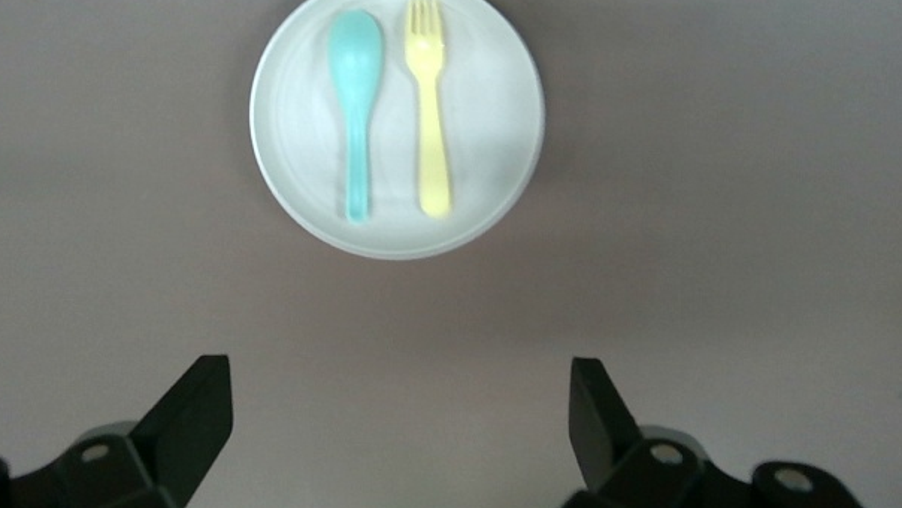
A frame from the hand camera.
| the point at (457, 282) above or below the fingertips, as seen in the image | Above. |
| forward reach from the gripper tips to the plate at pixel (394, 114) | 24.8 cm. |
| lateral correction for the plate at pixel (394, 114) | Left. |
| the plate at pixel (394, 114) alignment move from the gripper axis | 2.0 cm to the left, 8.4 cm up. |
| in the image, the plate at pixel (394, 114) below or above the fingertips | Above. |
